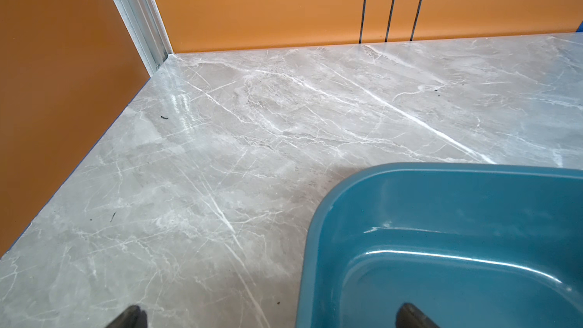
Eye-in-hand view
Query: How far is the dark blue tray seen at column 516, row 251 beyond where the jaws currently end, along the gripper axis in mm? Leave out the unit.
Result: 50
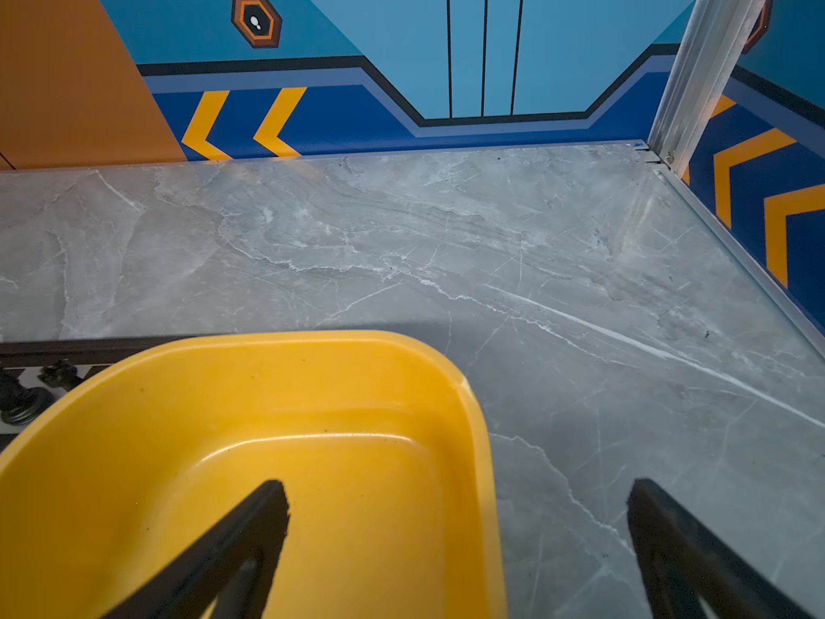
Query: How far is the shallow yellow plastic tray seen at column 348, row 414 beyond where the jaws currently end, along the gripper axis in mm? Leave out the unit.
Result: 70
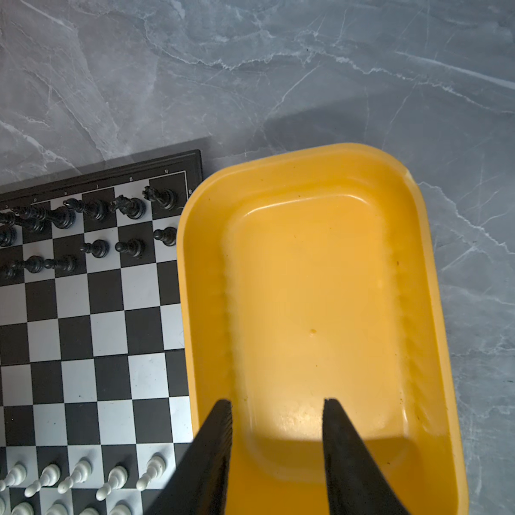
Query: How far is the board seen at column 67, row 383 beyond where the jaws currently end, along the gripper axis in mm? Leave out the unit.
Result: 127
